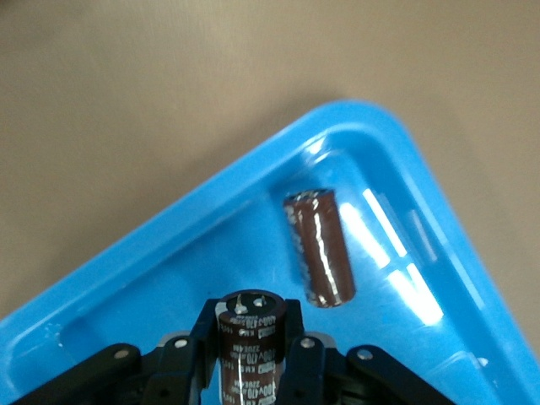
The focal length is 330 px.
Query: Would a 10 mm slot accommodate the brown cylindrical capacitor at <312, 211> widthwise?
Result: no
Query: From end to end, how long is the brown cylindrical capacitor at <312, 211>?
Result: 63 mm
Query: What's the depth to the brown cylindrical capacitor at <312, 211>?
Result: 166 mm
